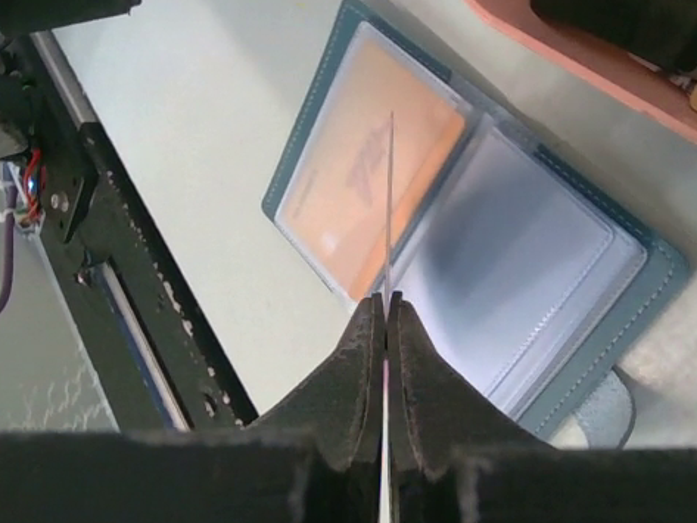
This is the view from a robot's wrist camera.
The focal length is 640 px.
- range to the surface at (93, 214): 17.3 inches
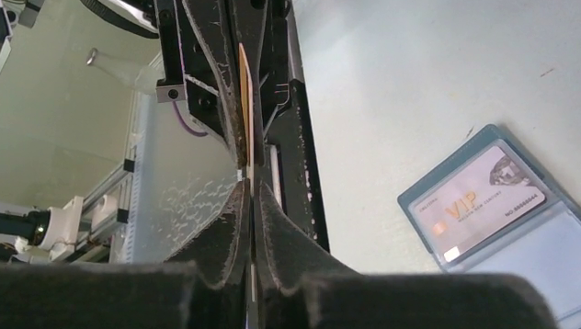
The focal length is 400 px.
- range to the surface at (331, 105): 19.0 inches
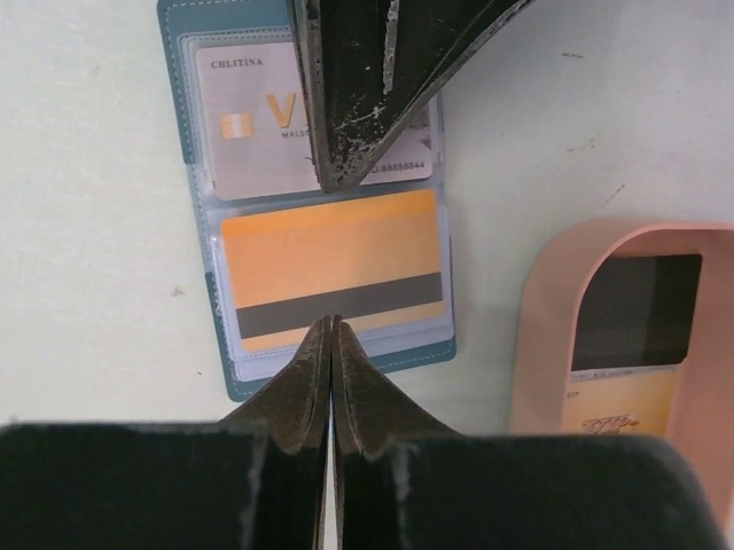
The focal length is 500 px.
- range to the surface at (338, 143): 6.3 inches
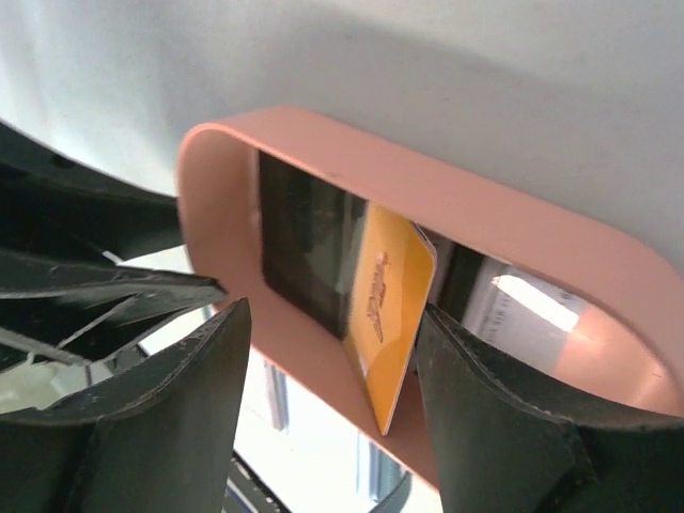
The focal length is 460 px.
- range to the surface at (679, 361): 3.9 inches
